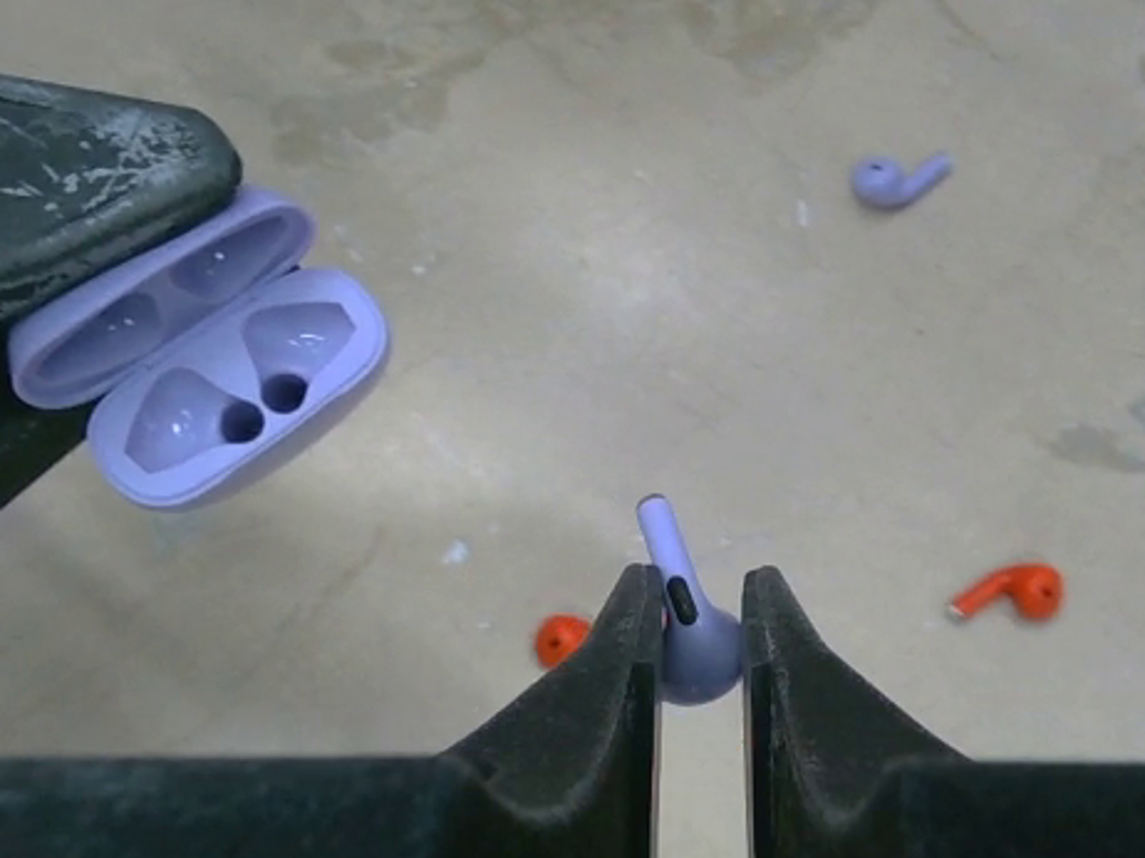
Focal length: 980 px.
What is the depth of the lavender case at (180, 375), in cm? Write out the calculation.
Physical span ≈ 4.5 cm
Edges: (87, 431), (346, 276)
Span in pixels = sqrt((346 - 87)^2 + (431 - 276)^2) = 302 px
Distance from the camera = focal length * physical span / span in pixels = 980 * 4.5 / 302 = 14.6 cm
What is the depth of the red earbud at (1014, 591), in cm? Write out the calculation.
Physical span ≈ 2.7 cm
Edges: (965, 590), (1062, 593)
Span in pixels = sqrt((1062 - 965)^2 + (593 - 590)^2) = 97 px
Distance from the camera = focal length * physical span / span in pixels = 980 * 2.7 / 97 = 27.3 cm
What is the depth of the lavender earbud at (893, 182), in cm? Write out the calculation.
Physical span ≈ 2.9 cm
Edges: (853, 184), (940, 181)
Span in pixels = sqrt((940 - 853)^2 + (184 - 181)^2) = 87 px
Distance from the camera = focal length * physical span / span in pixels = 980 * 2.9 / 87 = 32.7 cm
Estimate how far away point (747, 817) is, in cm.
27.2
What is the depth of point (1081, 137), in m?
0.320
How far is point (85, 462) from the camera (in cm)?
29.0
